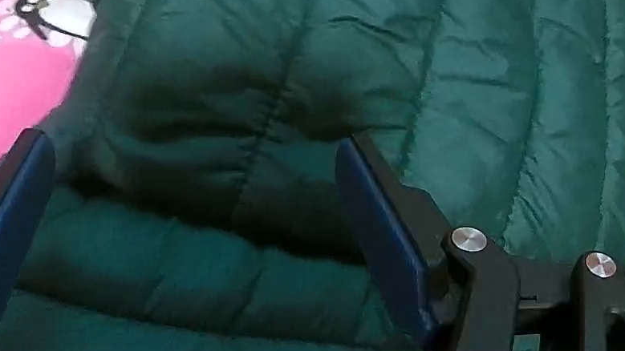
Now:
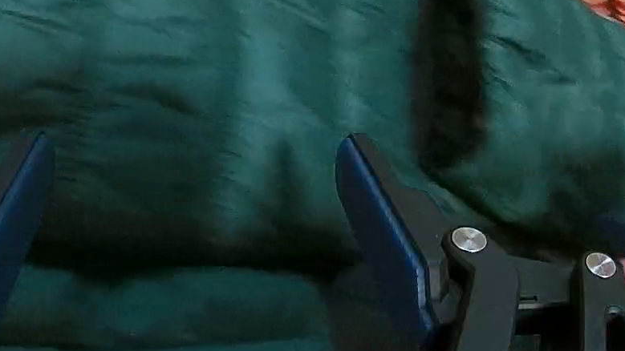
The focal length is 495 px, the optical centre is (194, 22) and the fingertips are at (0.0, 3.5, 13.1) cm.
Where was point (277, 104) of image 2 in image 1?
[559, 129]
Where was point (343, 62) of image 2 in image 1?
[611, 97]
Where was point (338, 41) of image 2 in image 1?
[608, 76]
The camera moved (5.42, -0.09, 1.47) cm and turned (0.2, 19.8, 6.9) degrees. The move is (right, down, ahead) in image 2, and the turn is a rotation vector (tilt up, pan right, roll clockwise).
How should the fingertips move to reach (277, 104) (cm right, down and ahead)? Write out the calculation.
Match in image 1: (559, 129)
Lens distortion: too large to triangulate
Estimated depth ≈ 15.7 cm
Right of the camera = (x - centre x) * depth / focal length = (277 - 194) * 15.7 / 495 = 2.6 cm
Down from the camera = (y - centre y) * depth / focal length = (104 - 22) * 15.7 / 495 = 2.6 cm
Offset = (right, down, depth) - fingertips = (2.6, 2.6, 15.7) - (0.0, 3.5, 13.1) = (2.6, -0.9, 2.6) cm
If I closed now, would that point be between the fingertips? no
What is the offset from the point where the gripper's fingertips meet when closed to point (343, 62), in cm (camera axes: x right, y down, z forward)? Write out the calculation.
Match in image 1: (611, 97)
Lens distortion: too large to triangulate
Estimated depth ≈ 17.6 cm
Right of the camera ≈ 5.5 cm
Down from the camera ≈ 1.5 cm
Offset = (right, down, depth) - fingertips = (5.5, 1.5, 17.6) - (0.0, 3.5, 13.1) = (5.5, -2.0, 4.5) cm
If I closed now, would that point be between the fingertips? no
